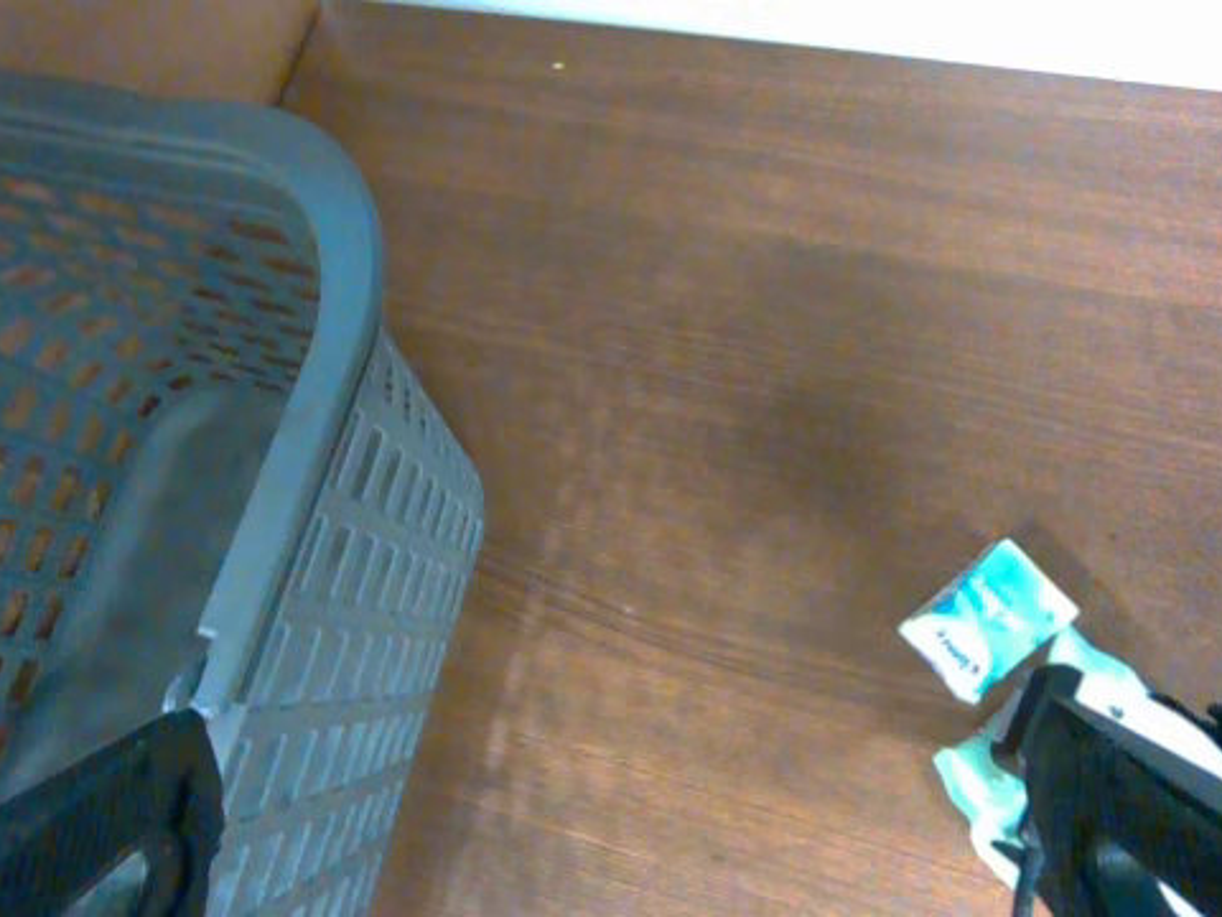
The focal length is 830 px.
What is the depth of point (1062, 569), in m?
0.451
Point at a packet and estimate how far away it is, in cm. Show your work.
Position in the image: (978, 627)
Endpoints: (934, 668), (1041, 575)
Apparent size = sqrt((1041 - 934)**2 + (668 - 575)**2) = 142 px
True size ~ 7.4 cm
Distance = focal length * true size / apparent size = 830 * 7.4 / 142 = 43.3 cm
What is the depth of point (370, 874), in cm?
43.6
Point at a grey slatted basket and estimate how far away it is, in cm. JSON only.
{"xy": [148, 497], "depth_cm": 52.7}
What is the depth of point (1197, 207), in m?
0.496
